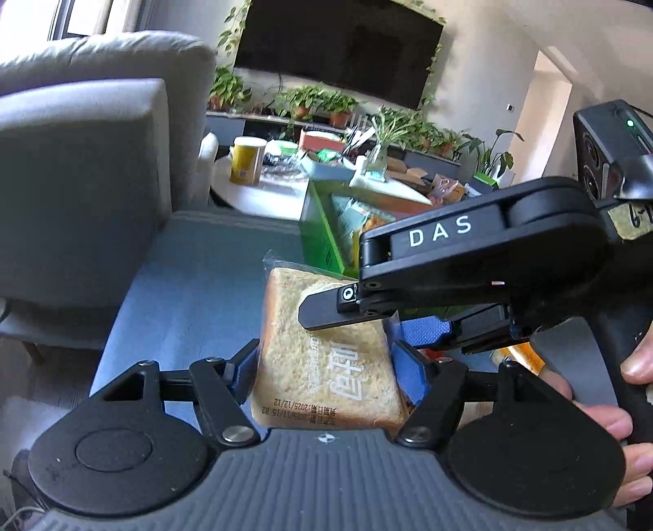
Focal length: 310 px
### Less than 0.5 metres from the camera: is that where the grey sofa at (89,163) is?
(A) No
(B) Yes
(B) Yes

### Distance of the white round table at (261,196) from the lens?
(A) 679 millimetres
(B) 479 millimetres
(A) 679 millimetres

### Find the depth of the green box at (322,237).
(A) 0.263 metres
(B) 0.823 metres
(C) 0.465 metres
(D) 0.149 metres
(A) 0.263 metres

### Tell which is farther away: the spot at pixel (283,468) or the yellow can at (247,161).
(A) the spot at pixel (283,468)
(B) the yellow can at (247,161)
(B) the yellow can at (247,161)

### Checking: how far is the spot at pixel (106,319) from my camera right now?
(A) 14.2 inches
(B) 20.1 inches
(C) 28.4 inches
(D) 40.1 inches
(B) 20.1 inches

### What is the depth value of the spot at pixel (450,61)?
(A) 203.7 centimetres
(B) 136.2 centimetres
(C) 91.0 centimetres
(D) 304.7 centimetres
(A) 203.7 centimetres

